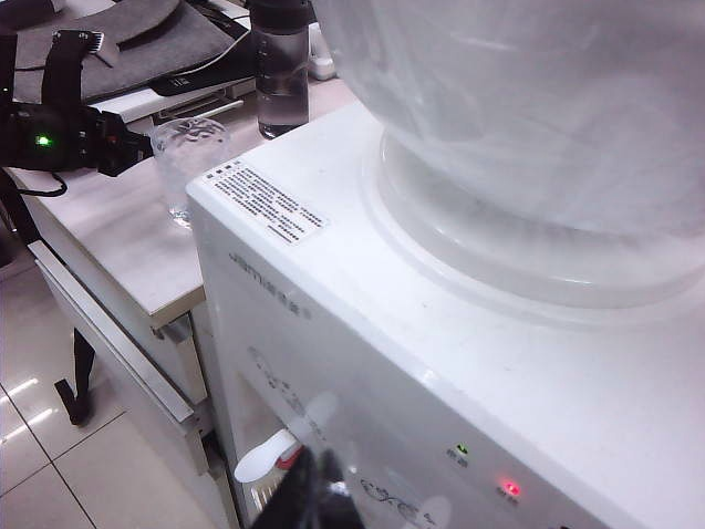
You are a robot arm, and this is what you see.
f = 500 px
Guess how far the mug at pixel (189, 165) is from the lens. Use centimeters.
About 53.2 cm.
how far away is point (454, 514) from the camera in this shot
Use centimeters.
About 24.3 cm.
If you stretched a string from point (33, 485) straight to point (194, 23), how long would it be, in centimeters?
About 99.9 cm.
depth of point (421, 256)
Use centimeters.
About 25.4 cm.
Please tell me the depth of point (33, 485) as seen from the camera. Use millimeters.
About 1085 mm.
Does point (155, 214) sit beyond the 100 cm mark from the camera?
Nope.
